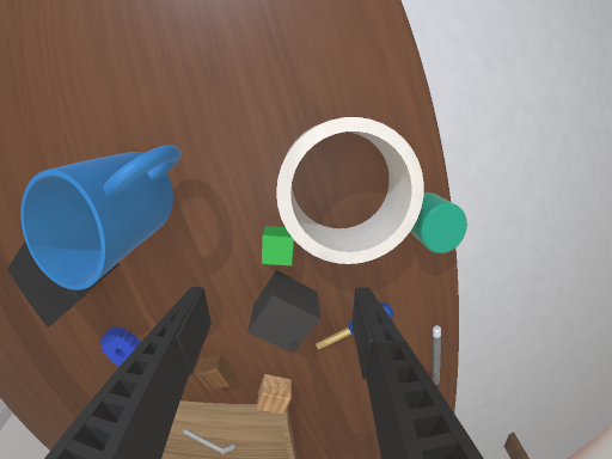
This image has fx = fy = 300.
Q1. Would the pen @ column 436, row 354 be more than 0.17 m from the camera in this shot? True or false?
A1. true

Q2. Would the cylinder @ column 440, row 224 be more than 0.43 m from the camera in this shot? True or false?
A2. false

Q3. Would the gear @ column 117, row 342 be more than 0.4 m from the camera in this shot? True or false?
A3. false

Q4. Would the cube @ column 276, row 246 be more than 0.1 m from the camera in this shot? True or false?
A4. true

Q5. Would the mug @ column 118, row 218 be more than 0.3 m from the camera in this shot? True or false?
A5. false

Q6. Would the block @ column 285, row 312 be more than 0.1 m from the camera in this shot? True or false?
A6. true

